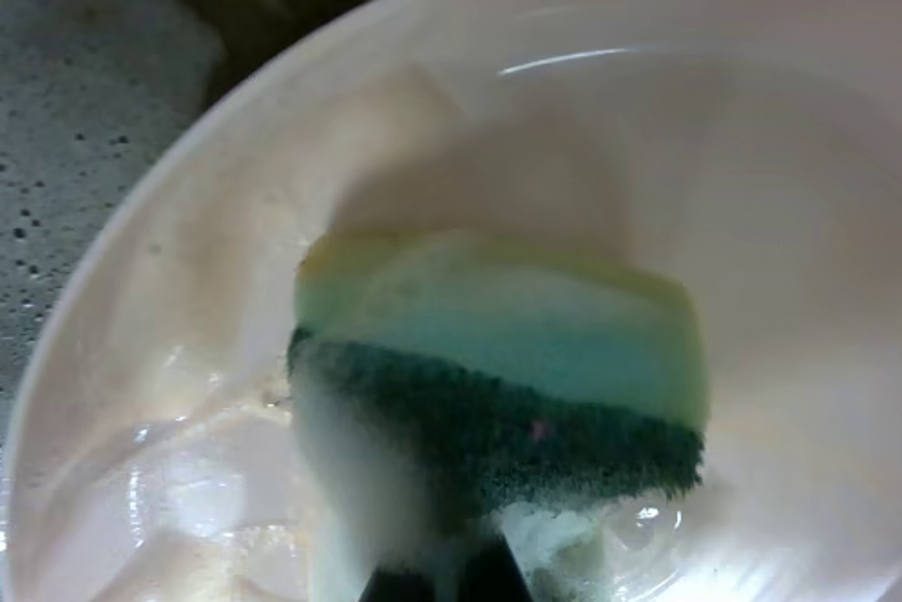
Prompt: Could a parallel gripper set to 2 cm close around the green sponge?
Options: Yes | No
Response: No

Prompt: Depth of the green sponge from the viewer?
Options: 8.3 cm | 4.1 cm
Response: 8.3 cm

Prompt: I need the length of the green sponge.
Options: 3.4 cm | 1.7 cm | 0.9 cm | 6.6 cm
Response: 6.6 cm

